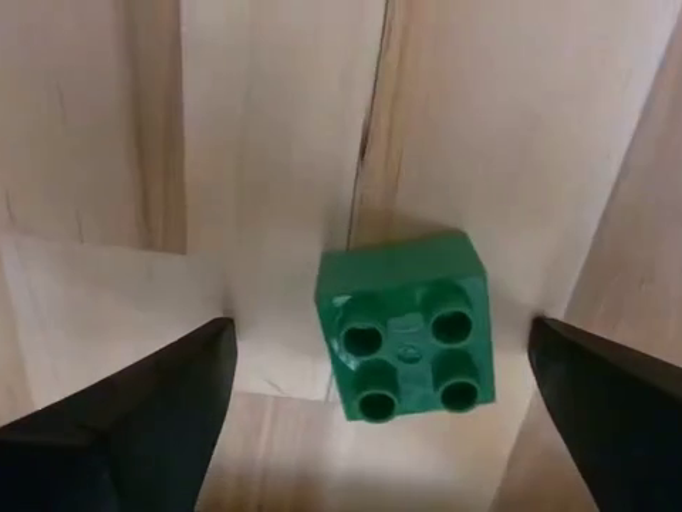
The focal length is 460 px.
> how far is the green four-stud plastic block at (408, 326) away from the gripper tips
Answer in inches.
Close to 0.9 in.
